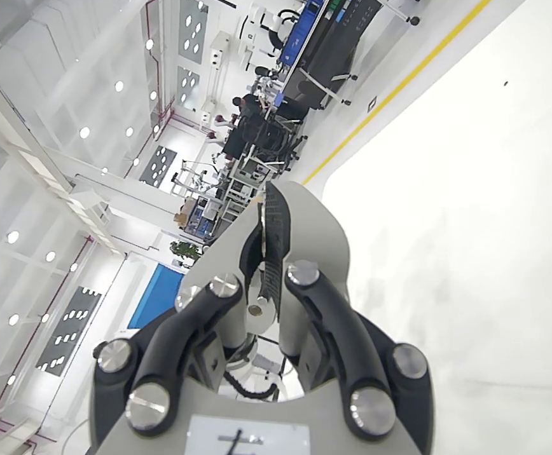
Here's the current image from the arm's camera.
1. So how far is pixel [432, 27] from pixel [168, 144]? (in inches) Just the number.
181.7
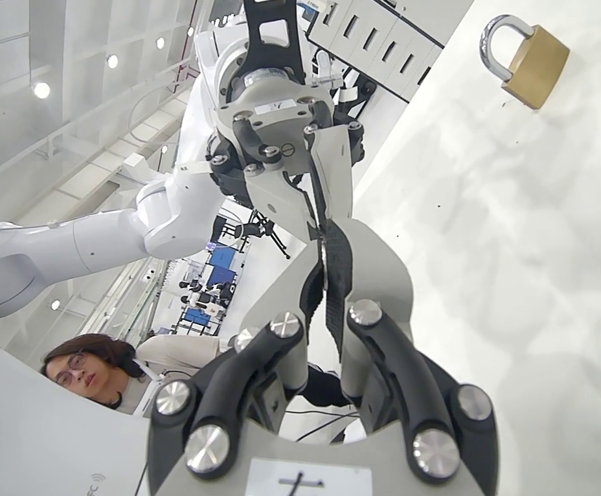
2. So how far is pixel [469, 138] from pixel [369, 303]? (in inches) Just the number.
9.5
